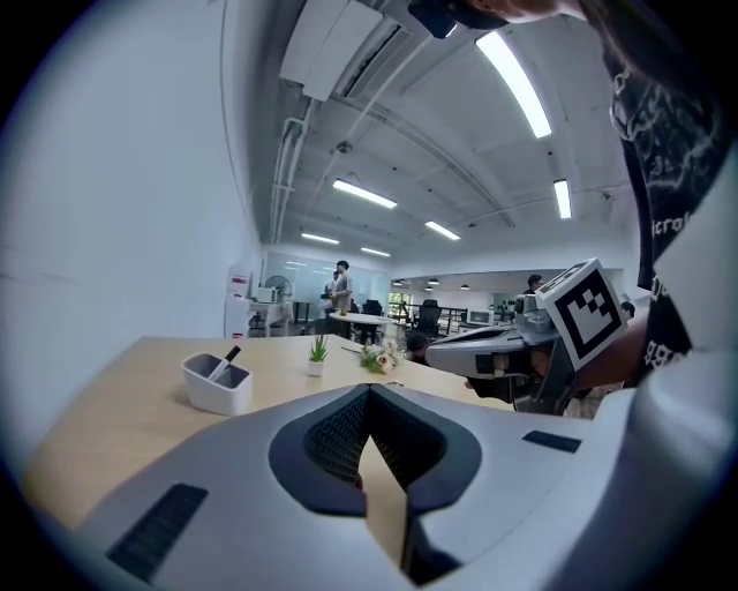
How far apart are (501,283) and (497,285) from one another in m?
0.145

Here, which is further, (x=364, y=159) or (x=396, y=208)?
(x=396, y=208)

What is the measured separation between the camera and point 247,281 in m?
2.204

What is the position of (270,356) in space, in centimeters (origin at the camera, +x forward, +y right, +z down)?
(57.6, -36.1, 21.4)

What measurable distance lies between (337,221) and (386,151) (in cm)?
316.2

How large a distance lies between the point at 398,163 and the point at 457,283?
4120 mm

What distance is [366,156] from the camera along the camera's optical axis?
278.2cm

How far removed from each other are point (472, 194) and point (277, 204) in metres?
4.326

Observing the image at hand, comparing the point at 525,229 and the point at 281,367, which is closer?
the point at 281,367

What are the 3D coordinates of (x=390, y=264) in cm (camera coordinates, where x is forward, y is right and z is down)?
(603.3, 77.6, -117.5)

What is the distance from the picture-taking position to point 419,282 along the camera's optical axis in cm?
574.1

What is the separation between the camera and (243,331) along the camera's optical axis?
2113 mm

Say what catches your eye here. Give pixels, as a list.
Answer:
- ceiling strip lights (518, 82)

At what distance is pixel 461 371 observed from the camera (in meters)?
0.154

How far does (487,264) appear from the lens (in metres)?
4.449

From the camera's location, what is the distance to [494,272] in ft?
14.296

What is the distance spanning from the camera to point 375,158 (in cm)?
282.3

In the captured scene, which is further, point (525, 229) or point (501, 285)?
point (501, 285)
